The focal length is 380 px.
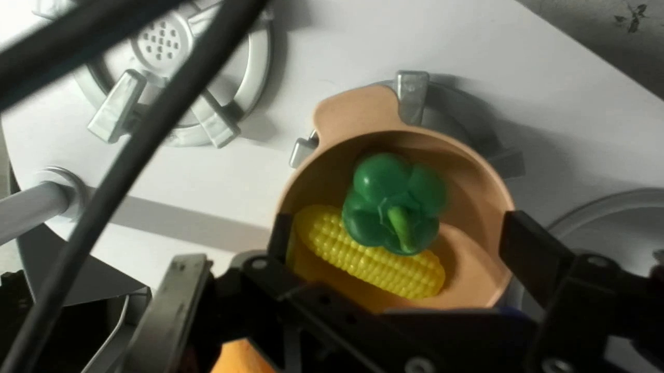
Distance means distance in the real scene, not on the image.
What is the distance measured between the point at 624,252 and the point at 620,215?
29mm

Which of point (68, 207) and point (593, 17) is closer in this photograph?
point (68, 207)

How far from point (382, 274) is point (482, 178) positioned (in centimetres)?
7.2

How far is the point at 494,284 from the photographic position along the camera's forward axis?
189mm

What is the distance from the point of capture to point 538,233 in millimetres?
132

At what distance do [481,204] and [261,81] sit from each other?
146 mm

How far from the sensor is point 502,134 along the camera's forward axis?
9.42 inches

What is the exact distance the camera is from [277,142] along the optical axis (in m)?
0.253

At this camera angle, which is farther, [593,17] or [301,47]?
[593,17]

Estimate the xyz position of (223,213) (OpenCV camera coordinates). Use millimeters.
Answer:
(-77, 19, 272)

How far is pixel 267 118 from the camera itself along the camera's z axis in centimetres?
24.8

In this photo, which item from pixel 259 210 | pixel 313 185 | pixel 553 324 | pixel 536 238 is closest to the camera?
pixel 553 324

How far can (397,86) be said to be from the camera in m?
0.213

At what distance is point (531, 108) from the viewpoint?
0.762 ft

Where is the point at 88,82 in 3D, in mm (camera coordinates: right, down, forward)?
(-157, -68, 247)

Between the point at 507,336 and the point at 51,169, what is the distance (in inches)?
12.36

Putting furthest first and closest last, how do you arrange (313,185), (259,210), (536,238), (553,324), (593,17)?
(593,17) → (259,210) → (313,185) → (536,238) → (553,324)

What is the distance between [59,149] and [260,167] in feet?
0.484

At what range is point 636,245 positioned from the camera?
0.851ft

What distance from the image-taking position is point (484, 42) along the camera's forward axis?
0.730 ft

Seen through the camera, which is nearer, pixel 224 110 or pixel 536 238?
pixel 536 238

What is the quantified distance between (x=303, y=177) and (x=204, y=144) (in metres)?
0.101

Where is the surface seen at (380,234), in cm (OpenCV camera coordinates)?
(2.2, 2.1, 16.9)
